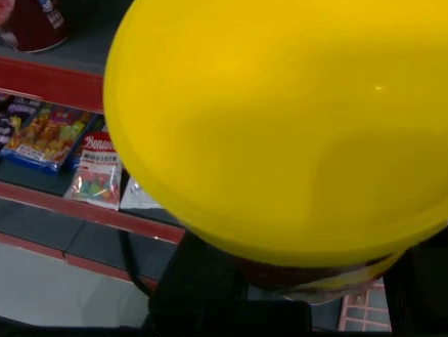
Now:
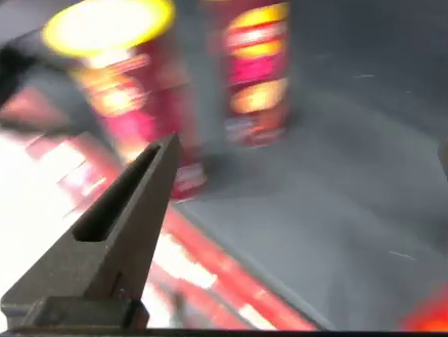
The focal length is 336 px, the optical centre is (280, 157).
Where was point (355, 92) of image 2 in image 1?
out of view
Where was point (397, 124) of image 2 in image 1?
out of view
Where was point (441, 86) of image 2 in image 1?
out of view
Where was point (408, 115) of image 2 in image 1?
out of view
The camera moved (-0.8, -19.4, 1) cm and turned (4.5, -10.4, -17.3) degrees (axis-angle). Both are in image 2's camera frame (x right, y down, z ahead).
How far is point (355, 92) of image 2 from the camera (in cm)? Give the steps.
Same point in image 1: out of view, so can't triangulate
Estimated depth ≈ 47.8 cm
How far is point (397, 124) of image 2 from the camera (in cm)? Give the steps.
Same point in image 1: out of view, so can't triangulate
Estimated depth ≈ 46.8 cm
